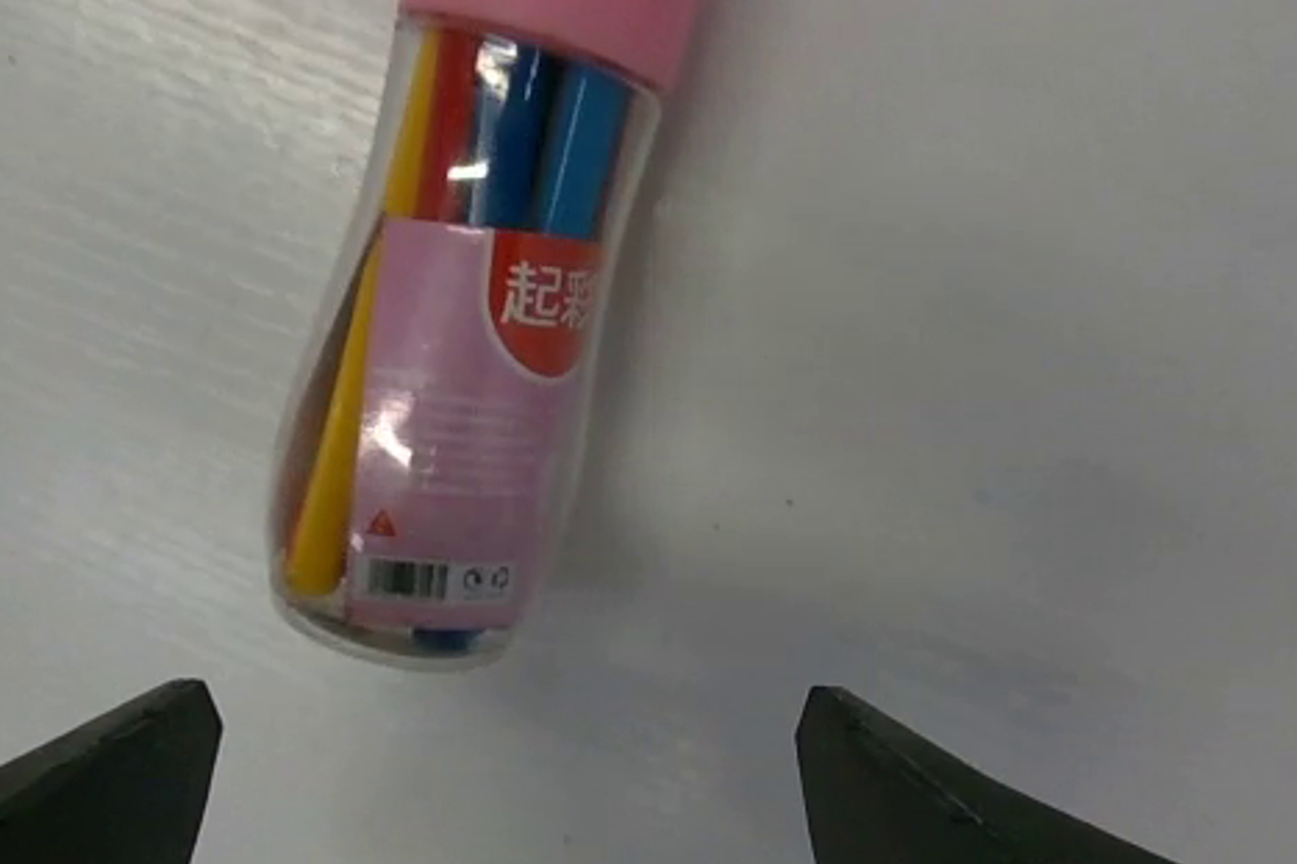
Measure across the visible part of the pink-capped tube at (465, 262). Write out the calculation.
Actual size ≈ 4.0 cm
Edges: (348, 232), (609, 300)
Apparent size = √((609 - 348)² + (300 - 232)²) = 270 px
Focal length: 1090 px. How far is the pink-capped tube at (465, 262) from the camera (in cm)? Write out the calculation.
Depth = focal length × actual size / apparent size = 1090 × 4.0 / 270 = 16.1 cm
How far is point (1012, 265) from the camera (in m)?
0.183
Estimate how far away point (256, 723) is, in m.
0.223
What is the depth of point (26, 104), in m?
0.193
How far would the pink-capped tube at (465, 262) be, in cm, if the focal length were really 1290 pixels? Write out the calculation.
Depth = focal length × actual size / apparent size = 1290 × 4.0 / 270 = 19.1 cm
